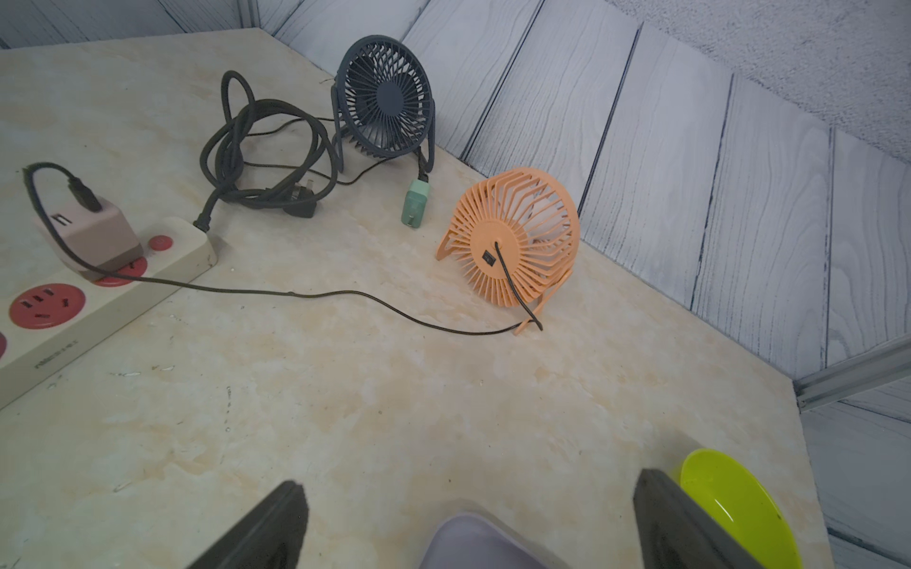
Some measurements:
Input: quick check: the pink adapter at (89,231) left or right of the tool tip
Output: left
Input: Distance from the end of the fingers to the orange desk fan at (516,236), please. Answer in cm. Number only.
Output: 25.8
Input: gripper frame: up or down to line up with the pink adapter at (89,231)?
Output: up
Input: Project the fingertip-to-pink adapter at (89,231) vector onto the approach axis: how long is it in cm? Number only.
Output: 15.3
